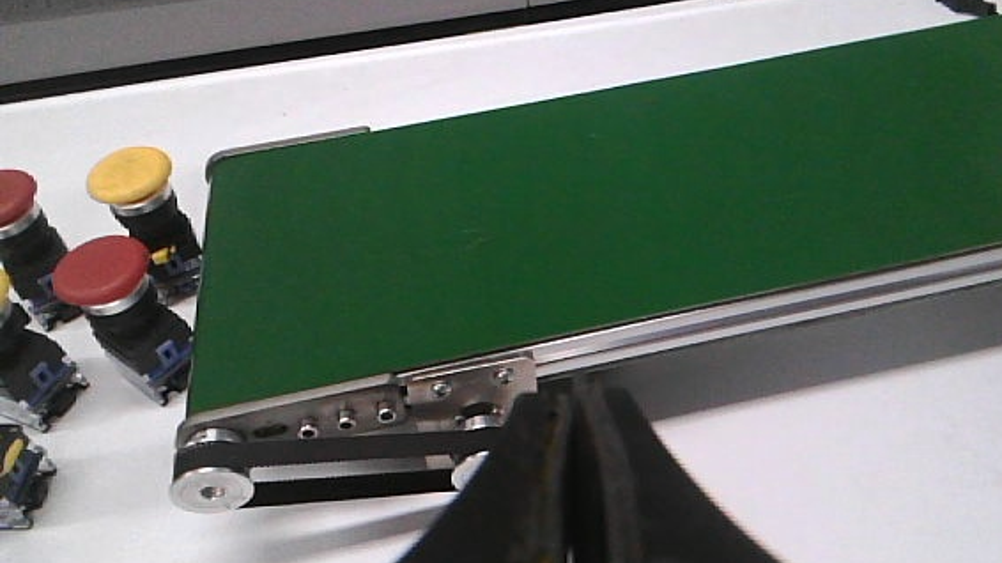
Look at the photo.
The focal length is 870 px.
<question>Which of the red button at <103, 269> or the yellow button at <131, 174> survives longer if the picture is cropped upward from its bottom?</question>
<answer>the yellow button</answer>
<question>With y pointing up, when moving the mouse from the red button at <103, 269> to the yellow button at <131, 174>, is the vertical offset negative or positive?</question>
<answer>positive</answer>
